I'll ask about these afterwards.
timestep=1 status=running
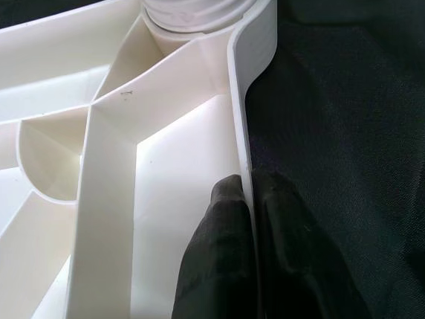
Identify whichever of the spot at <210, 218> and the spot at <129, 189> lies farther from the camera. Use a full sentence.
Depth comparison of the spot at <210, 218> and the spot at <129, 189>: the farther is the spot at <129, 189>.
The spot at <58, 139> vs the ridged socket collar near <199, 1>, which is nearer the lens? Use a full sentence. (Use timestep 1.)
In the depth comparison of the spot at <58, 139> and the ridged socket collar near <199, 1>, the closer one is the ridged socket collar near <199, 1>.
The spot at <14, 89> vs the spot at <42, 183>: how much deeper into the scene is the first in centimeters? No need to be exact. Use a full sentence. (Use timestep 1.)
The range offset of the spot at <14, 89> beyond the spot at <42, 183> is 6 cm.
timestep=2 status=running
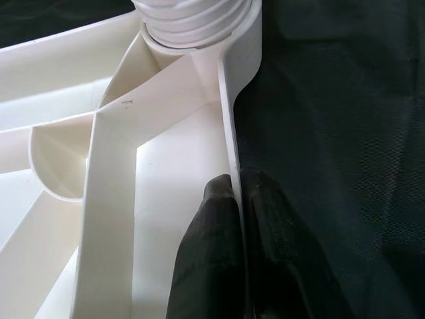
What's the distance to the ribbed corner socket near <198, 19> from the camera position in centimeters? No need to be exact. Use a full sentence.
The depth of the ribbed corner socket near <198, 19> is 11 cm.
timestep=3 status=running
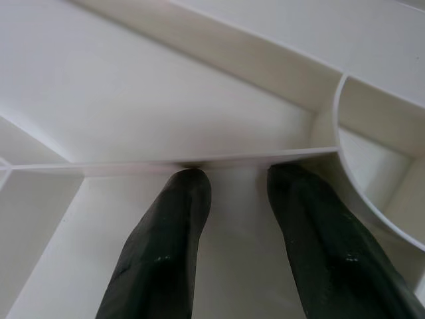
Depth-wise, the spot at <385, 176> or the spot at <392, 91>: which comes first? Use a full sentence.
The nearer to the camera, of the spot at <385, 176> and the spot at <392, 91>, is the spot at <392, 91>.
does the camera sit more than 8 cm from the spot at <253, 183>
yes
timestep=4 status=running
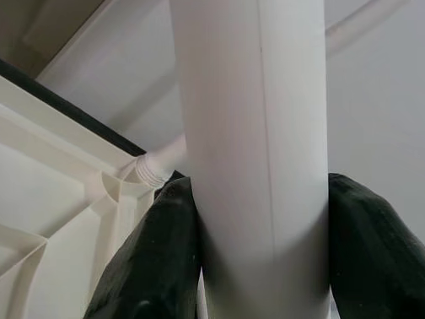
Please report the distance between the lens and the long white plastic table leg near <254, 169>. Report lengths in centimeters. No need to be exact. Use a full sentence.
From the lens, the long white plastic table leg near <254, 169> is about 7 cm away.
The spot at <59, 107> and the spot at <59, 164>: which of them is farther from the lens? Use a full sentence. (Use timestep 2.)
Between the spot at <59, 107> and the spot at <59, 164>, the more distant from the lens is the spot at <59, 107>.
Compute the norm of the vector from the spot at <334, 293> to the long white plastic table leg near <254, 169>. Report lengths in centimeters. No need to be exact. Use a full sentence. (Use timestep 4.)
From the spot at <334, 293> to the long white plastic table leg near <254, 169> it is 4 cm.
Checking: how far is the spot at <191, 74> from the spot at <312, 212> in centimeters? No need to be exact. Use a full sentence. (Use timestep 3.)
The Euclidean distance from the spot at <191, 74> to the spot at <312, 212> measures 9 cm.
